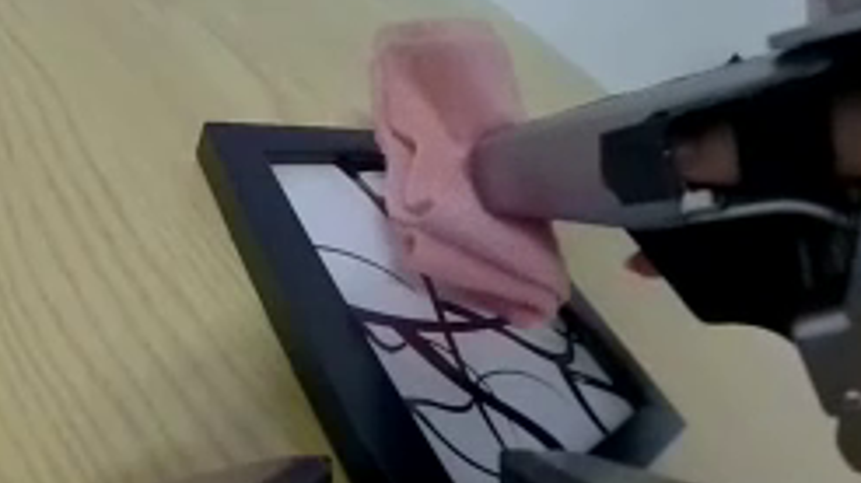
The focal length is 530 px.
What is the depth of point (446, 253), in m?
0.163
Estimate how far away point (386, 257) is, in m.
0.161
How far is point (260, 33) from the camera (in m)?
0.262
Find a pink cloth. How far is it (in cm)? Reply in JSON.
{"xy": [456, 183], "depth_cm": 16.8}
